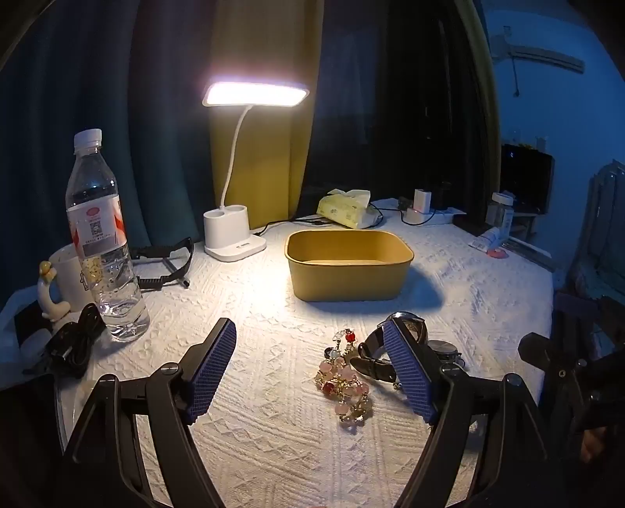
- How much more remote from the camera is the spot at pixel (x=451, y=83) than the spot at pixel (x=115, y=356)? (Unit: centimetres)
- Approx. 61.1 centimetres.
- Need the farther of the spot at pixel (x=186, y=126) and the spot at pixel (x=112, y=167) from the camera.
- The spot at pixel (x=186, y=126).
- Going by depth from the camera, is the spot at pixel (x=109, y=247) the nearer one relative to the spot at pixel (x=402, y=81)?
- Yep.
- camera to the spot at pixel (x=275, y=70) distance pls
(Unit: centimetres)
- Approx. 37.3 centimetres.
